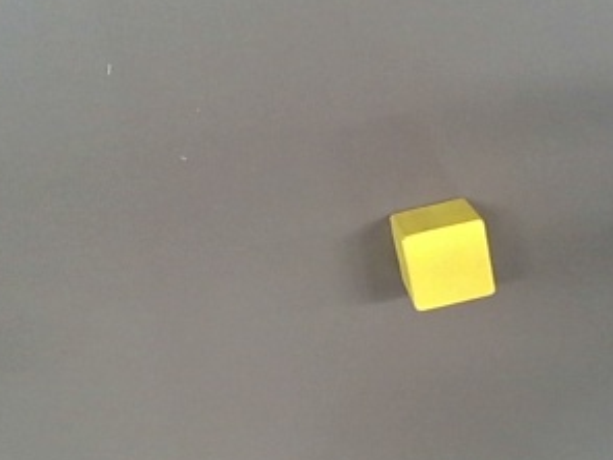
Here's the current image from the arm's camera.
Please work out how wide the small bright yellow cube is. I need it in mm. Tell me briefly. Close to 52mm.
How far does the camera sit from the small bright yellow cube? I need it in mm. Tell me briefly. That's 471mm.
